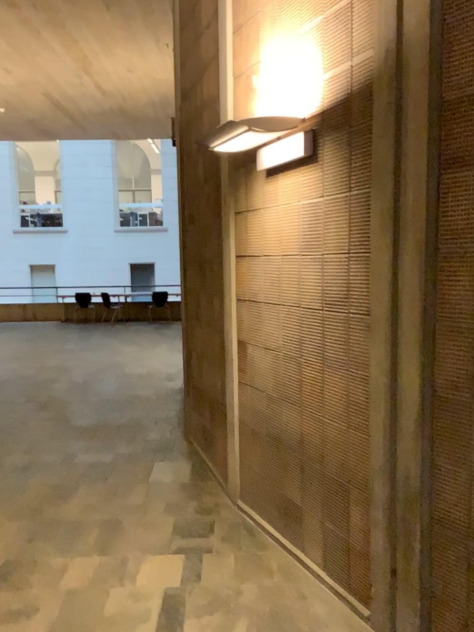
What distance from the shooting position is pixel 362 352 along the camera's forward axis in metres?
3.21

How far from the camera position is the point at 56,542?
4188 millimetres

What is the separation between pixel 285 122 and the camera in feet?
11.6

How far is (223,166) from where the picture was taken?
4.90 meters

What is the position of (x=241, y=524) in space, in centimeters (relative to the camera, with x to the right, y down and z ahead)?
(3, 123, 451)

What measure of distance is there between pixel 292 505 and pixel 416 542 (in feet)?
3.93

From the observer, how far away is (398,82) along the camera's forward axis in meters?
2.84

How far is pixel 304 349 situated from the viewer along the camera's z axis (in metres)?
3.78

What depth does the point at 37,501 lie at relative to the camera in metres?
4.87

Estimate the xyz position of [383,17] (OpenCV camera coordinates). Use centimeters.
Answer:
(55, -111, 299)

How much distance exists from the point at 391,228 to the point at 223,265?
212 centimetres

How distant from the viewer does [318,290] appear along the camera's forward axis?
3567 mm

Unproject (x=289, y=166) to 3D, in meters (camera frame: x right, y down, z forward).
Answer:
(0.25, -0.72, 3.84)

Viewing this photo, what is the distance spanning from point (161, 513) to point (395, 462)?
2.11m

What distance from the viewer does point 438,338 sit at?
276 cm

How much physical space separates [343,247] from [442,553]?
1305 millimetres
